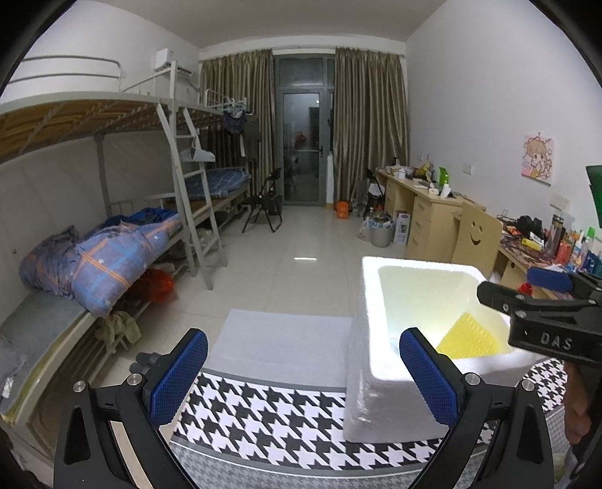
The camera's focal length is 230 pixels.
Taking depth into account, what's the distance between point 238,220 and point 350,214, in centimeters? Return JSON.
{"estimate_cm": 166.6}
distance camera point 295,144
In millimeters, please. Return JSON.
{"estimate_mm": 3378}
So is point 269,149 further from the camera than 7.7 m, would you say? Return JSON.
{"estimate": false}
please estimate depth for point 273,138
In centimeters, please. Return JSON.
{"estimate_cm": 324.8}
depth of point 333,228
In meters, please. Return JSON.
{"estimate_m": 2.930}
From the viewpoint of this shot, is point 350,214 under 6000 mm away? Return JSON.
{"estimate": true}
